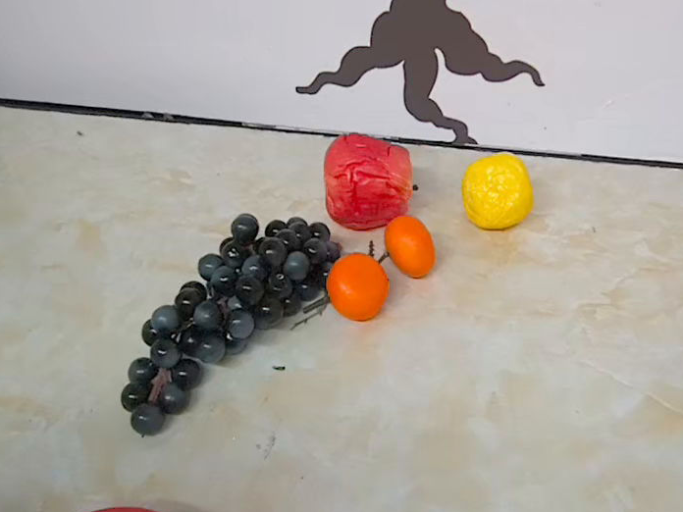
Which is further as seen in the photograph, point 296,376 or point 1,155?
point 1,155

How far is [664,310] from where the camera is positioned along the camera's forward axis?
432 mm

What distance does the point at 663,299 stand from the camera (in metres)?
0.44

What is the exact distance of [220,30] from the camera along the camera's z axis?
0.71 meters

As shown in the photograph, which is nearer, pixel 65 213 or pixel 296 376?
pixel 296 376

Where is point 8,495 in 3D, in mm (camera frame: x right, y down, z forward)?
(-186, 127, 389)

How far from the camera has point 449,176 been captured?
0.59 m

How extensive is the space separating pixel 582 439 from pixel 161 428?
0.25 m

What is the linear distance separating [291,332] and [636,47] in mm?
388

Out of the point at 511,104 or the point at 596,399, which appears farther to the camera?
the point at 511,104

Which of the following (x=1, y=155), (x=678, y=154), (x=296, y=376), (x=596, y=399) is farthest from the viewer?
(x=1, y=155)

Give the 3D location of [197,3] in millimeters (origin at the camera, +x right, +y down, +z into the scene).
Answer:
(-142, -239, 703)

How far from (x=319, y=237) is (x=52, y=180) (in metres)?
0.31

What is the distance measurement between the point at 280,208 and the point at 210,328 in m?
0.18

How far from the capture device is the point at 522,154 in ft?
2.15

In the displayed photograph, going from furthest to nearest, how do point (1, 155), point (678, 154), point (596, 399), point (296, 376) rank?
1. point (1, 155)
2. point (678, 154)
3. point (296, 376)
4. point (596, 399)

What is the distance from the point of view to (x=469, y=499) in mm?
345

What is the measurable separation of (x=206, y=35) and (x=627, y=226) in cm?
46.3

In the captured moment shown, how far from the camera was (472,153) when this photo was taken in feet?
2.04

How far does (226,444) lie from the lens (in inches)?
15.56

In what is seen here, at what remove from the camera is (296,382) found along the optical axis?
42.6cm

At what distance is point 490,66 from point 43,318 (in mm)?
435

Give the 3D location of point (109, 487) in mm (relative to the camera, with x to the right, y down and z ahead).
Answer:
(-129, 123, 382)
